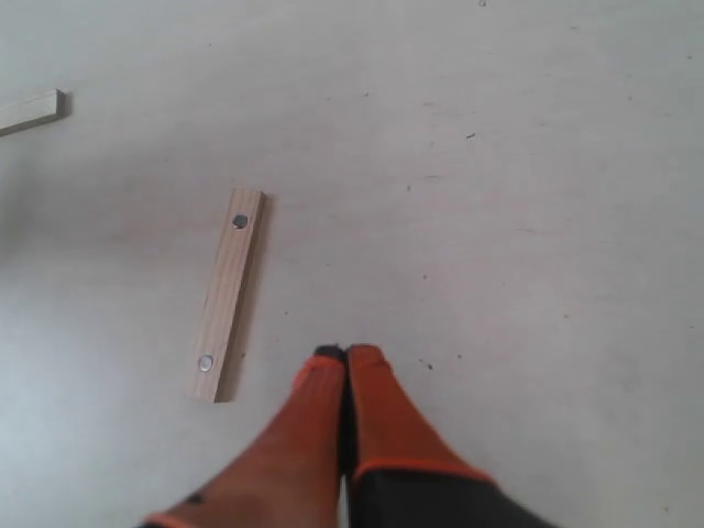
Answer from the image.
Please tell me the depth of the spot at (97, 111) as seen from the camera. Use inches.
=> 13.4
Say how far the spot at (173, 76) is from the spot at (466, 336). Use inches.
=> 9.2
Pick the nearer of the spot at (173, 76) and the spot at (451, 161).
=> spot at (451, 161)
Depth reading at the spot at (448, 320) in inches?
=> 10.0
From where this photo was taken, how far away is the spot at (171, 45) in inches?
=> 13.4
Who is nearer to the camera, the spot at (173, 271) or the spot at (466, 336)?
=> spot at (466, 336)
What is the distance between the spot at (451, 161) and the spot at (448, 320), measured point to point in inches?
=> 3.2
